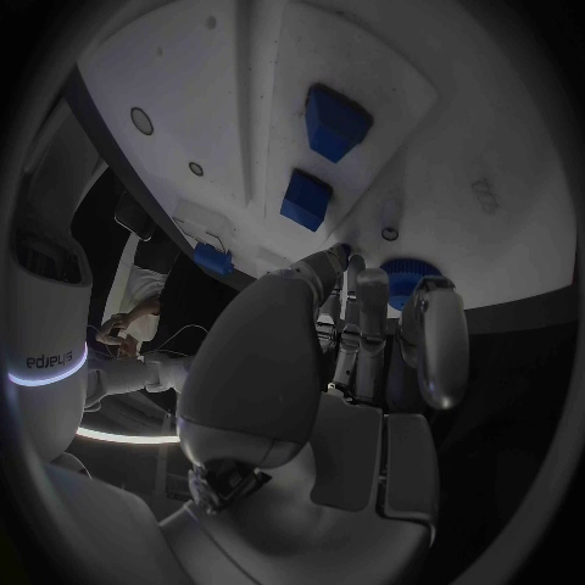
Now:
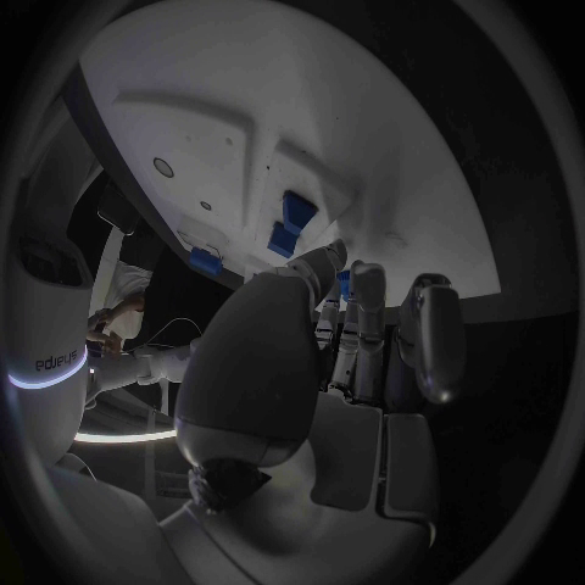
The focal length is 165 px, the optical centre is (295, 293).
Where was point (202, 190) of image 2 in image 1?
[188, 141]
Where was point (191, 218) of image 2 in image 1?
[189, 202]
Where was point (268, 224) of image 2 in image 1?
[282, 180]
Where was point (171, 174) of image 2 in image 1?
[150, 129]
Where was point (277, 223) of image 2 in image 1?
[296, 171]
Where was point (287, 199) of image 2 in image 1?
[314, 99]
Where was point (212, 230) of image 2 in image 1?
[213, 215]
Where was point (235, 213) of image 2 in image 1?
[234, 171]
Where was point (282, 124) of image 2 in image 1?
out of view
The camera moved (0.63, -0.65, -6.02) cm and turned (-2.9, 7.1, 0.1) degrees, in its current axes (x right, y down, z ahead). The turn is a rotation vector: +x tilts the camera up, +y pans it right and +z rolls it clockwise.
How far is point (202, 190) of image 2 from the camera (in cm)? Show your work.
In image 1: (188, 141)
Lens distortion: too large to triangulate
Depth ≈ 12.0 cm
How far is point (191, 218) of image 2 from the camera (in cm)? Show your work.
In image 1: (189, 202)
Lens distortion: too large to triangulate
Depth ≈ 19.3 cm
